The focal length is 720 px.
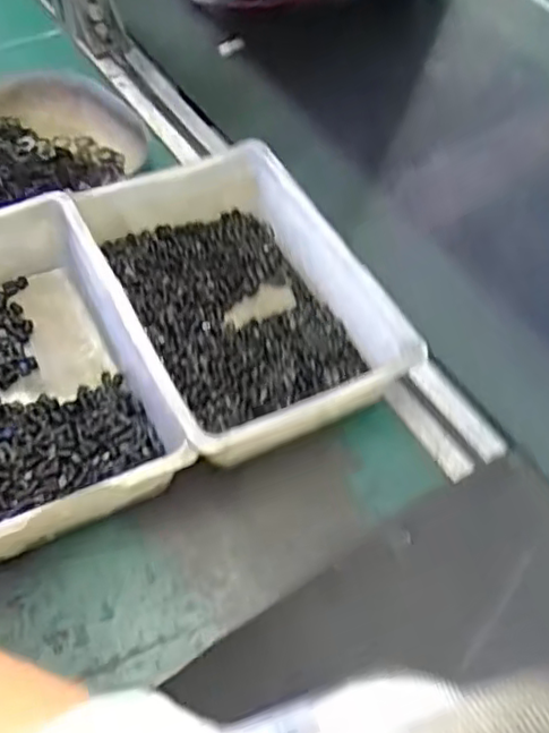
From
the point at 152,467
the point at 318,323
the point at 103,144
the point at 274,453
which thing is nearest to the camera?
the point at 152,467

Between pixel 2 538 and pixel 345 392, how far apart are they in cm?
17.8

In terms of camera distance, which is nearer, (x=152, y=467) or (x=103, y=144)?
(x=152, y=467)

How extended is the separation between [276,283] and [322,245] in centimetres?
4.2

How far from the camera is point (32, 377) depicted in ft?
1.42

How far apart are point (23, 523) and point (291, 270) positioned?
23.7cm

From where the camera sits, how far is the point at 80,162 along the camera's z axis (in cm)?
53.9

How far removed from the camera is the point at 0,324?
449mm

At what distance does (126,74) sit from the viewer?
2.034 ft

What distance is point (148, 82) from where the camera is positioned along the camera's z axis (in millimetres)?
614

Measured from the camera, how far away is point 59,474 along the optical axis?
15.34 inches

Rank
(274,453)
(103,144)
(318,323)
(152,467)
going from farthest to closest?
(103,144) → (318,323) → (274,453) → (152,467)

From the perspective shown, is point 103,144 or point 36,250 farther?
point 103,144

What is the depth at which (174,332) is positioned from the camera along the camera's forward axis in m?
0.43

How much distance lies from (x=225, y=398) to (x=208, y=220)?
0.497ft

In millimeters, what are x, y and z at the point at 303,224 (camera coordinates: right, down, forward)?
(19, -92, 470)

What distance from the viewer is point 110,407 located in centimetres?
41.5

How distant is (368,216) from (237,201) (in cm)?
9.3

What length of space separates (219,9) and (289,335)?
0.39 meters

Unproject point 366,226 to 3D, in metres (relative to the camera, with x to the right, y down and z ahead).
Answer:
(0.065, -0.099, 0.505)

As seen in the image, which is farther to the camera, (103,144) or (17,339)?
(103,144)

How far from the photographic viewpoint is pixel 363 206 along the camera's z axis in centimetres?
51.7

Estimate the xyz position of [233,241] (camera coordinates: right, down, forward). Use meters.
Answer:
(-0.027, -0.084, 0.489)
